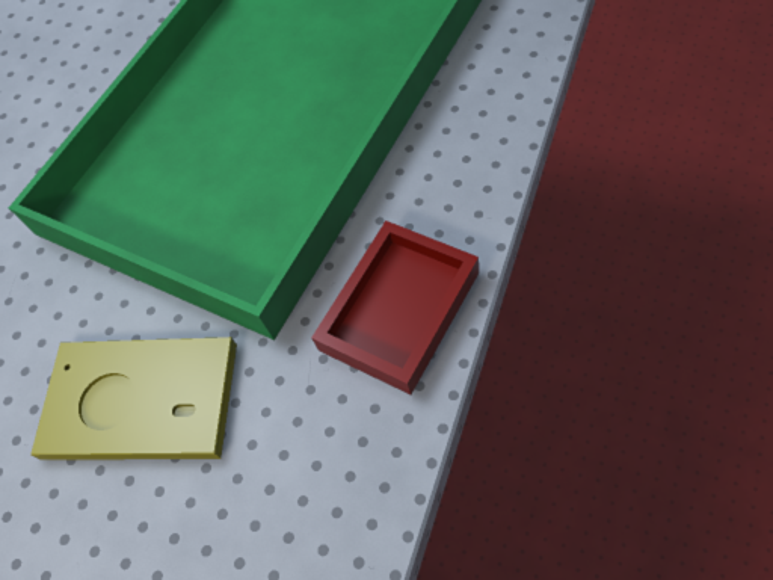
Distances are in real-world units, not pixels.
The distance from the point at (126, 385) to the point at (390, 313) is 6.6 inches.
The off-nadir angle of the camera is 30°.
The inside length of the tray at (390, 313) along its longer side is 3.0 inches.
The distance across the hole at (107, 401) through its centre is 1.4 inches.
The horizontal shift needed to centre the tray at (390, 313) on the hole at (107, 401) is 7.2 inches.
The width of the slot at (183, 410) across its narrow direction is 0.3 inches.
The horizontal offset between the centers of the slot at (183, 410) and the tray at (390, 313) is 5.6 inches.
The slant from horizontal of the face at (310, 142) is 0°.
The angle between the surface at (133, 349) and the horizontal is 0°.
